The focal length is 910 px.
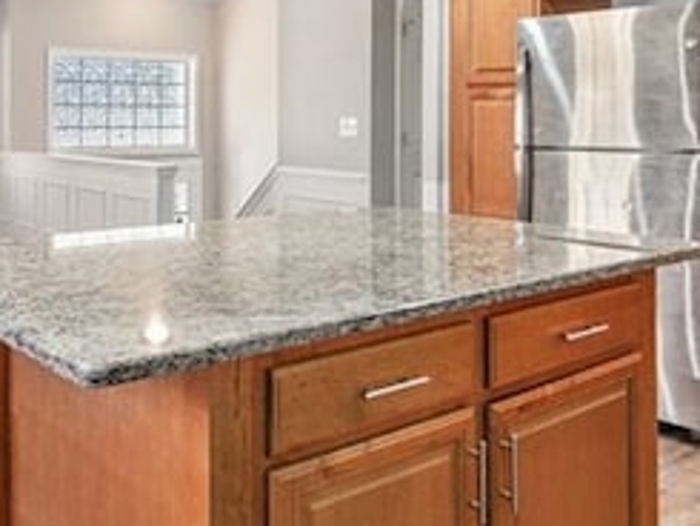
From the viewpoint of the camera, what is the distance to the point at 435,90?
4.62 metres

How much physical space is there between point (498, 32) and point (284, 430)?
3199mm

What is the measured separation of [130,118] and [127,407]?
25.1ft

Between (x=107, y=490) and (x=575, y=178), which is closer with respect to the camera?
(x=107, y=490)

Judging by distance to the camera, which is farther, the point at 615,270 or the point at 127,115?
the point at 127,115

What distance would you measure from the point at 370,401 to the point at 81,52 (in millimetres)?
7403

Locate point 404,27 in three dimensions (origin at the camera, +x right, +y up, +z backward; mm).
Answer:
(359, 1602, -6064)

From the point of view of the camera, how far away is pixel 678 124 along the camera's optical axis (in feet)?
11.4

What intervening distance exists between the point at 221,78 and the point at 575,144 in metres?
6.11

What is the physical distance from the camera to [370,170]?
5.99 metres

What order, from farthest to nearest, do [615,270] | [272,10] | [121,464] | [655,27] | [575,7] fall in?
[272,10]
[575,7]
[655,27]
[615,270]
[121,464]

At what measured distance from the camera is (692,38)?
338cm

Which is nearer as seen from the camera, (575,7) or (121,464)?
(121,464)

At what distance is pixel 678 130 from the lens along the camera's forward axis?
11.4 feet

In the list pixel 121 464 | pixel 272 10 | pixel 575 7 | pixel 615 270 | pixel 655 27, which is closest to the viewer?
pixel 121 464

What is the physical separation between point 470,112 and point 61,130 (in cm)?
504

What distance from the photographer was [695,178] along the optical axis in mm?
3458

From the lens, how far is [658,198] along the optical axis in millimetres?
3568

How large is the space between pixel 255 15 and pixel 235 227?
6.67 m

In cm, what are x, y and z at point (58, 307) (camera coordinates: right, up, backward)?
(-49, -7, -152)

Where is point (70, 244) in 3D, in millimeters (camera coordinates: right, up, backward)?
(-685, 49, -2188)

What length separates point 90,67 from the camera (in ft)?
27.6

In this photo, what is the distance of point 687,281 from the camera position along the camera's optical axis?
139 inches
